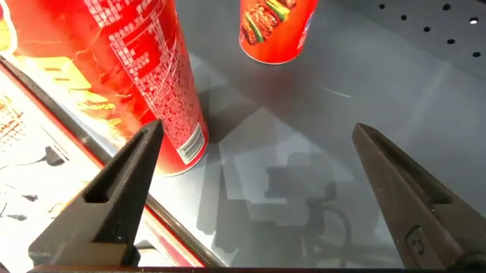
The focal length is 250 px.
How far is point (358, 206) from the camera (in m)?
0.205
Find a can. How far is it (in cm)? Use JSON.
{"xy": [274, 19], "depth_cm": 21.2}
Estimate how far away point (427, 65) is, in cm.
27.0
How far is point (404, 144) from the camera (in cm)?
23.0
